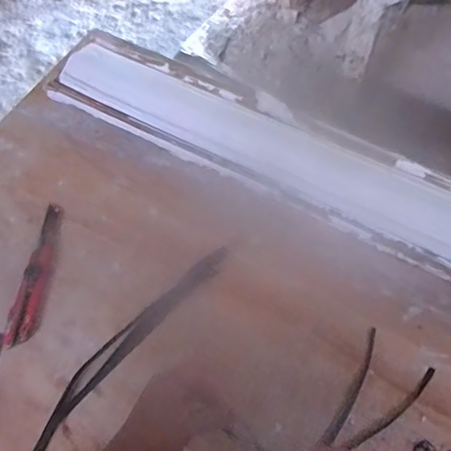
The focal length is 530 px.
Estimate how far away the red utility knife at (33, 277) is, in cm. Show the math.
Opposite edges: (59, 206), (12, 347)
True span across the line of sight ≈ 18.8 cm
Apparent span = √((59 - 12)² + (347 - 206)²) = 149 px
Distance = focal length × true span / apparent span = 530 × 18.8 / 149 = 66.9 cm
